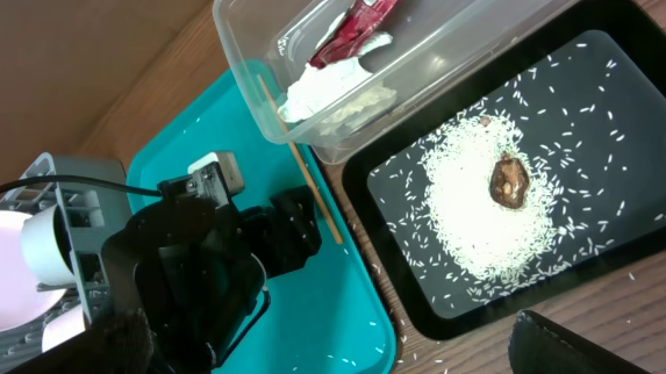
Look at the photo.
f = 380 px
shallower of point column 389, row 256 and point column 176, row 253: point column 176, row 253
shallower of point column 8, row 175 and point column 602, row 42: point column 602, row 42
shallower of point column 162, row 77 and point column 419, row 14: point column 419, row 14
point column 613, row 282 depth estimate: 296 millimetres
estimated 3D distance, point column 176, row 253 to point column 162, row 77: 448 millimetres
